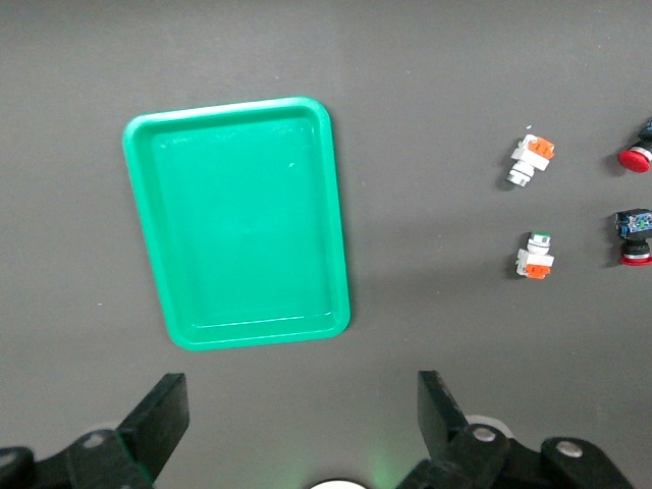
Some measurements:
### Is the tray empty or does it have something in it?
The tray is empty.

### farther from camera: pixel <495, 441> than pixel <528, 172>? Yes or no?
no

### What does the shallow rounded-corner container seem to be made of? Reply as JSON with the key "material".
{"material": "plastic"}

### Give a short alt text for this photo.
Green tray and small switch parts on a grey surface

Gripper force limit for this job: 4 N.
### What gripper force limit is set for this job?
4 N

